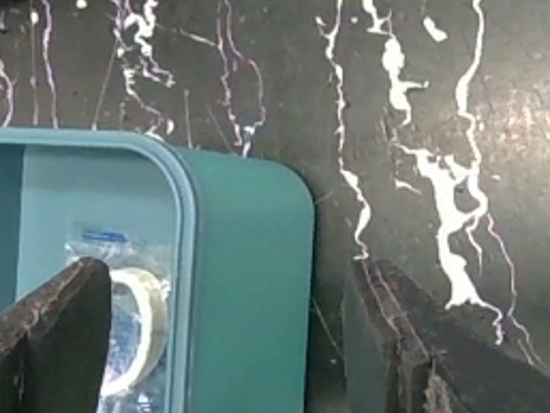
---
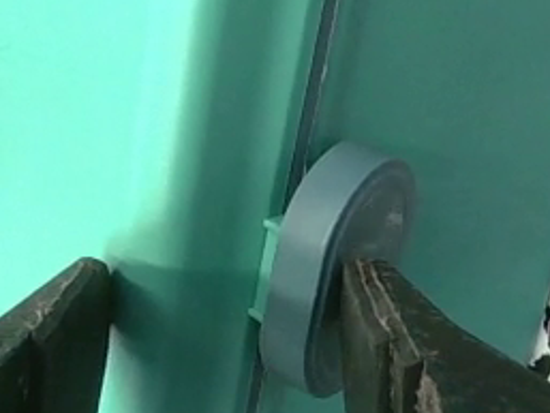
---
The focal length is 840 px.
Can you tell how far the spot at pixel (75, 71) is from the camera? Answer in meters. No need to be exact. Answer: ~0.16 m
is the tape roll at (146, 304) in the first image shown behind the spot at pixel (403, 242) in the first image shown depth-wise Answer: No
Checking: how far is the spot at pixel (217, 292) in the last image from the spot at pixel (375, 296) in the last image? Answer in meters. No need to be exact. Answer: ~0.04 m
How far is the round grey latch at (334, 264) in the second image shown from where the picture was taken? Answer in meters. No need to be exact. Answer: ~0.14 m
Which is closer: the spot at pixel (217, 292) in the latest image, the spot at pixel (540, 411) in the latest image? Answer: The spot at pixel (540, 411) in the latest image
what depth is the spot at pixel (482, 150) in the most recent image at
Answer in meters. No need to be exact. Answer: ~0.20 m
